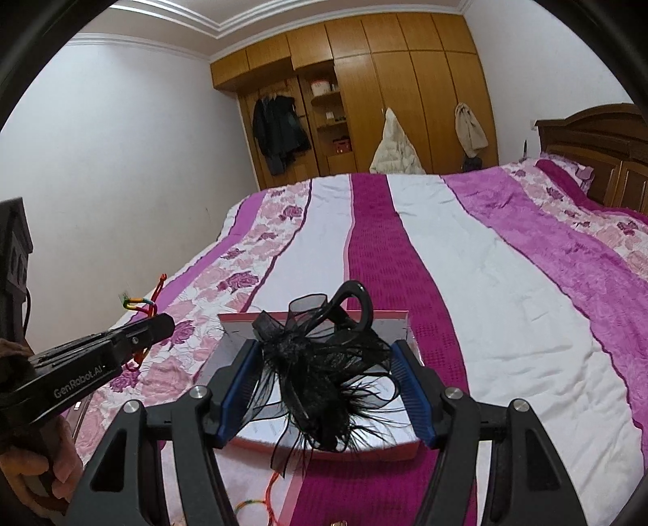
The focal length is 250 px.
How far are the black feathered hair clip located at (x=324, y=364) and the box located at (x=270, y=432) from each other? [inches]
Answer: 9
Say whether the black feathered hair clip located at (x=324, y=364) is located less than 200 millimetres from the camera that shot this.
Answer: yes
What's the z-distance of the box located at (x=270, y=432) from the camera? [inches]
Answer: 10
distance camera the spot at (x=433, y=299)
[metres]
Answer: 0.41
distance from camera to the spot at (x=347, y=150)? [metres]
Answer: 2.44
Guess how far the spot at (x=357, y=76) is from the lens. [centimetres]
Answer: 183
